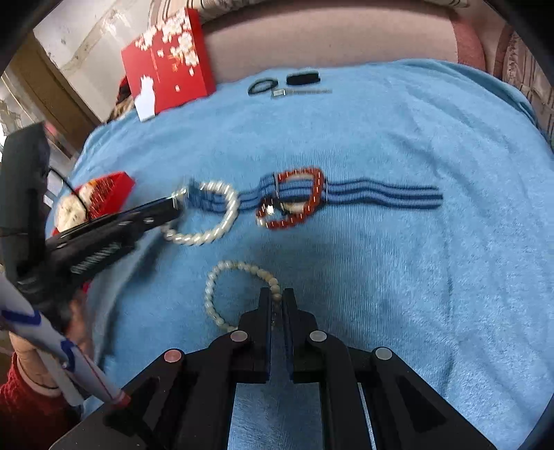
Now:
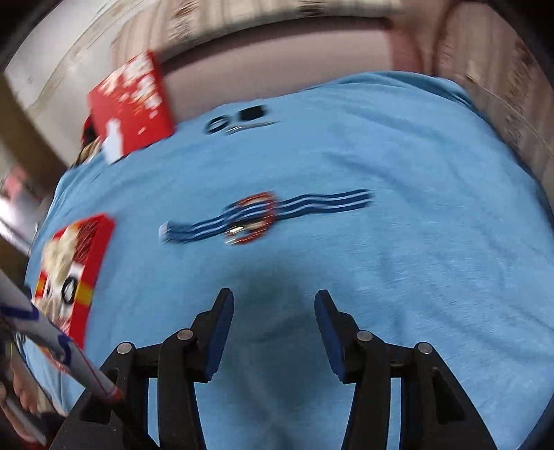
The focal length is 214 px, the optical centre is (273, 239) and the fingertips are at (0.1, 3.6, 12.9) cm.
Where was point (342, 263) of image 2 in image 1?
[397, 278]
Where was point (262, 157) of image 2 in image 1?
[312, 126]
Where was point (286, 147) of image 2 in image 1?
[342, 119]
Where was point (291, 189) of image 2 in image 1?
[344, 169]
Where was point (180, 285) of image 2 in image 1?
[195, 266]
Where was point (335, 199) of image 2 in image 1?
[399, 192]
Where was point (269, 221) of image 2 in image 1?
[314, 206]
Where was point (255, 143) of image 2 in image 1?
[304, 110]
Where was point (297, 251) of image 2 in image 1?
[343, 250]
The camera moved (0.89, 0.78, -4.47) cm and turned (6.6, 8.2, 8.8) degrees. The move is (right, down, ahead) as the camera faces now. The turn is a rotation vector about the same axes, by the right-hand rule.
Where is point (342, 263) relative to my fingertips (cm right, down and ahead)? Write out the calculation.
In image 1: (397, 278)
Lens distortion: too large to triangulate
Depth ≈ 16.8 cm
Right of the camera ≈ 5.6 cm
Down from the camera ≈ 2.0 cm
Offset = (right, down, depth) - fingertips = (5.6, 2.0, 16.8) - (0.1, 3.6, 12.9) = (5.5, -1.6, 3.9) cm
If I closed now, would that point be between the fingertips? no
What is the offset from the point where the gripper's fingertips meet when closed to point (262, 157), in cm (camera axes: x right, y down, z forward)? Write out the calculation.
In image 1: (312, 126)
Lens distortion: too large to triangulate
Depth ≈ 26.0 cm
Right of the camera ≈ -1.4 cm
Down from the camera ≈ -10.5 cm
Offset = (right, down, depth) - fingertips = (-1.4, -10.5, 26.0) - (0.1, 3.6, 12.9) = (-1.5, -14.1, 13.1) cm
If I closed now, would that point be between the fingertips? no
